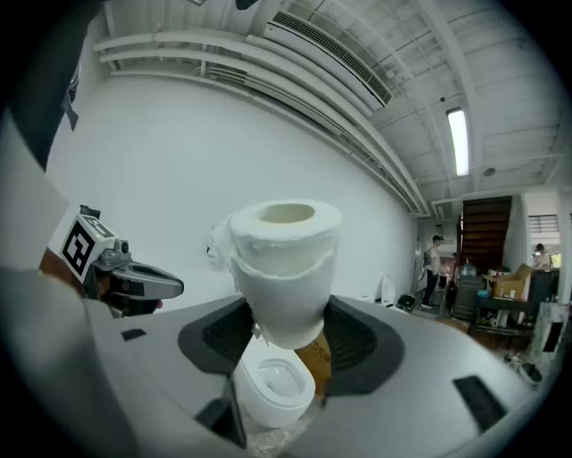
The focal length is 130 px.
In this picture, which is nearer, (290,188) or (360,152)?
(290,188)

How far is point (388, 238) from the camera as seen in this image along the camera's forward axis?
2.096 meters

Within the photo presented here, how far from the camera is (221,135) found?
3.086 ft

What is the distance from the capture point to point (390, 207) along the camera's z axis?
2156 mm

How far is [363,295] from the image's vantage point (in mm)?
1734

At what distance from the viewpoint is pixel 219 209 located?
958 mm

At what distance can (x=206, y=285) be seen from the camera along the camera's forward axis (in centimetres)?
89.1

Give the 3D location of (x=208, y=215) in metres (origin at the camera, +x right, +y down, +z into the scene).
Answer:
(-0.611, -0.110, 0.921)

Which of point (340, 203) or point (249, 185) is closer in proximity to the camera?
point (249, 185)

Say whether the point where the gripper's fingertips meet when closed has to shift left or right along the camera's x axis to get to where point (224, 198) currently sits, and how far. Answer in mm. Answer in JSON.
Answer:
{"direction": "left", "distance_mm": 500}

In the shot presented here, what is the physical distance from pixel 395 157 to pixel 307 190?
1.317 m

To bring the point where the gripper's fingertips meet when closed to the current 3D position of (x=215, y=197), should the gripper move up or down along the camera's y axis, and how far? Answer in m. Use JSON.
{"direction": "up", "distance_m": 0.302}

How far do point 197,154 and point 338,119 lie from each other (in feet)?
4.499

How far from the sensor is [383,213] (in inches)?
80.03

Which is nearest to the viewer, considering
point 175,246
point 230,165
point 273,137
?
point 175,246

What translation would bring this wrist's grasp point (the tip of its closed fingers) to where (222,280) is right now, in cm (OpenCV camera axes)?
(-51.7, 34.4, 84.9)

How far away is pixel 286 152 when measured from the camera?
4.028 ft

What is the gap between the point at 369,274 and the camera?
1.819 metres

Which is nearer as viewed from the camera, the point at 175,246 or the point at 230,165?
the point at 175,246

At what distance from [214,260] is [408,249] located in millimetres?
3836

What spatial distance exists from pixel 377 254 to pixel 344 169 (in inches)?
55.40

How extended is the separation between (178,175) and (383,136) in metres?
2.409

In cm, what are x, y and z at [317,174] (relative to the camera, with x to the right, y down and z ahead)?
(30.4, -60.1, 139.9)

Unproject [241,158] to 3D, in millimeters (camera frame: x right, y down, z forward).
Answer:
(-408, -602, 1030)

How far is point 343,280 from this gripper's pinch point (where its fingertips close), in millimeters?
1702

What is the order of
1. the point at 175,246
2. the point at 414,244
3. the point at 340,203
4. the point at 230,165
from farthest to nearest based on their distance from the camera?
the point at 414,244, the point at 340,203, the point at 230,165, the point at 175,246

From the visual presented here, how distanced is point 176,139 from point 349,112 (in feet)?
5.124
